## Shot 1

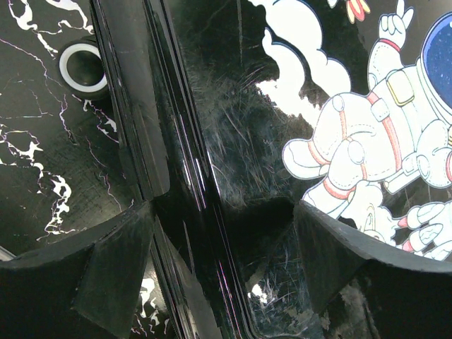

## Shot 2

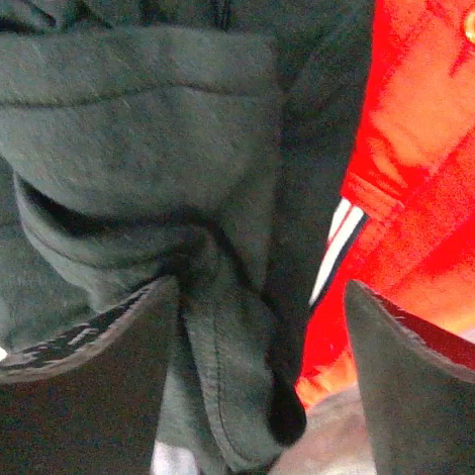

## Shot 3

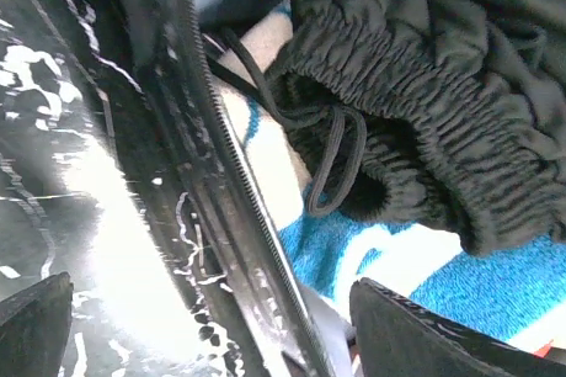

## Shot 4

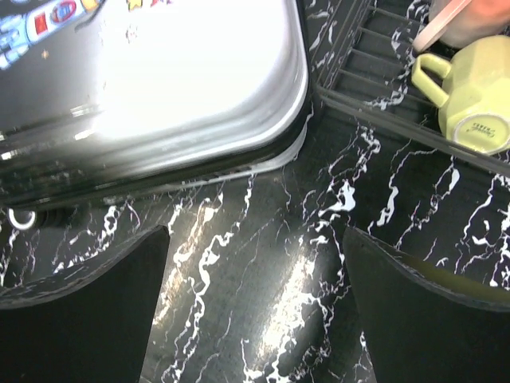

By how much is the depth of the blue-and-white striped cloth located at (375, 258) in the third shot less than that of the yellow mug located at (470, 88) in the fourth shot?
63 mm

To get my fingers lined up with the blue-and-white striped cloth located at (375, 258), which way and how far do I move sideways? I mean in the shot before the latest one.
79 mm to the right

